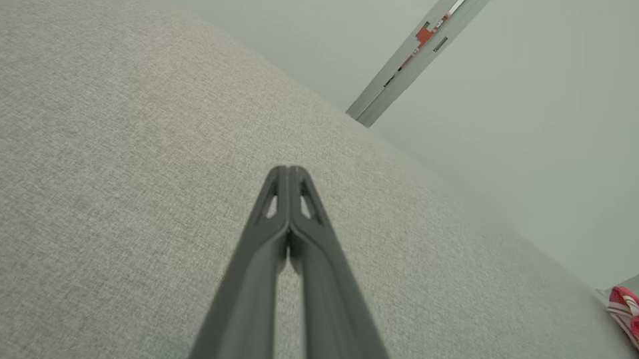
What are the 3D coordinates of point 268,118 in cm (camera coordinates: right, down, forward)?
(-5.1, -6.1, 32.0)

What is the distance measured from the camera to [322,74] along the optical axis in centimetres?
75.7

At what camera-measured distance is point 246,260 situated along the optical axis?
70mm

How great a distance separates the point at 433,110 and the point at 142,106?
0.698m

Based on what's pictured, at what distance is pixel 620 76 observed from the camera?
2.357ft

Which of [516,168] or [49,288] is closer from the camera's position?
[49,288]

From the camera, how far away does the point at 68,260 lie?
0.148 meters

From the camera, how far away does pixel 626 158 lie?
0.836 m

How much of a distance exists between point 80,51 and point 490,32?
0.726 metres

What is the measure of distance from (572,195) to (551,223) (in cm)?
10.2

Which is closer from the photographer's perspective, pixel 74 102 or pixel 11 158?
pixel 11 158

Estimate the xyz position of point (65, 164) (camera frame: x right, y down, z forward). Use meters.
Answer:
(-0.148, -0.008, 0.172)

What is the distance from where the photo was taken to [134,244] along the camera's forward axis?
0.171 meters

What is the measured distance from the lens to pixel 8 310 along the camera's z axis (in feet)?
0.411

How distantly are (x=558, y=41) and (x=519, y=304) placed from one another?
579 millimetres

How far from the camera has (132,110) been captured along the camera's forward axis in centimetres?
22.4

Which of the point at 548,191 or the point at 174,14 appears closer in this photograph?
the point at 174,14

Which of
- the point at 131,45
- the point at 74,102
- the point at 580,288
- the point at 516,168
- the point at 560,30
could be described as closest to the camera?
the point at 74,102

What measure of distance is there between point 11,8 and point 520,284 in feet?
1.906

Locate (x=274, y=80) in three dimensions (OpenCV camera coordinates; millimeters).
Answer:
(-55, -122, 395)

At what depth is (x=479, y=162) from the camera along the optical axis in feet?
2.855

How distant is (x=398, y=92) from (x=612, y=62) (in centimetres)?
41.9

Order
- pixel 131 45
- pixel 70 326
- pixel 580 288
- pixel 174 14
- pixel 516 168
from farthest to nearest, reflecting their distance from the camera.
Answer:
pixel 516 168 > pixel 580 288 > pixel 174 14 > pixel 131 45 > pixel 70 326
